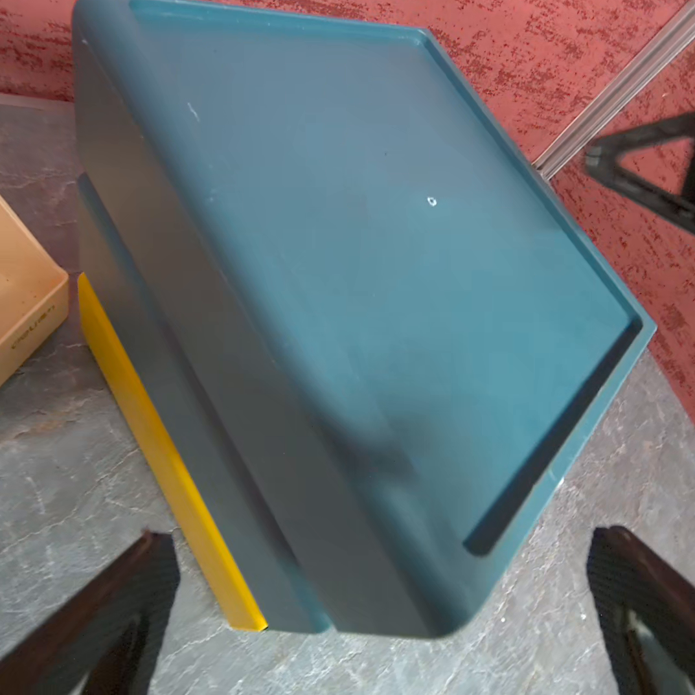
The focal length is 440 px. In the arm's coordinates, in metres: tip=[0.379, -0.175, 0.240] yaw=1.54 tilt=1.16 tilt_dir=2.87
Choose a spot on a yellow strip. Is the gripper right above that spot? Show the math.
Yellow strip: pixel (235, 599)
Going straight down, the gripper lands at: (192, 609)
Error right in the picture ~ 0.013 m
Error up in the picture ~ 0.002 m
Picture right, in the arm's axes = (cos(yaw), sin(yaw)) = (cos(1.54), sin(1.54)) = (0.031, 1.000)
Picture up, in the arm's axes = (-sin(yaw), cos(yaw)) = (-1.000, 0.031)
Move = error right * picture right + error up * picture up = 0.013 * (0.031, 1.000) + 0.002 * (-1.000, 0.031) = (-0.002, 0.013) m
Goal = tip + move = (0.379, -0.175) + (-0.002, 0.013) = (0.377, -0.162) m
Length of the move = sqrt((-0.002)**2 + 0.013**2) = 0.013 m
Lined up (within 0.02 m)? 0.013 < 0.02, so yes
